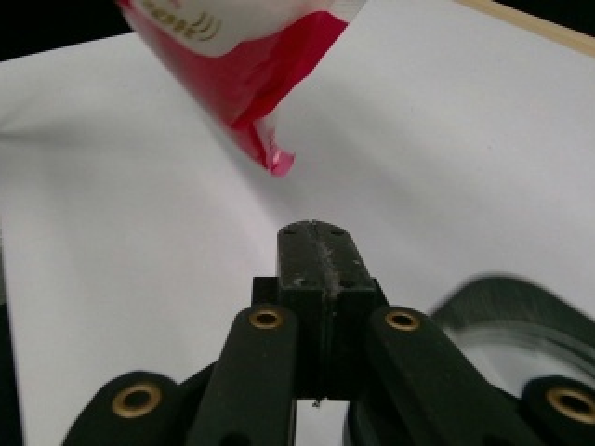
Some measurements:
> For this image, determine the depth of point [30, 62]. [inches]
15.6 in or so.
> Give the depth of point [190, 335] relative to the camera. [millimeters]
The depth is 196 mm.
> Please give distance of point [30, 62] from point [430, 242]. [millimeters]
I get 426 mm.
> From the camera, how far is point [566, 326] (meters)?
I'd estimate 0.112 m.
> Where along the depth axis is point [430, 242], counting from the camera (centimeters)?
That's 23.6 cm.
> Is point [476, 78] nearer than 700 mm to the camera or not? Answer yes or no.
Yes
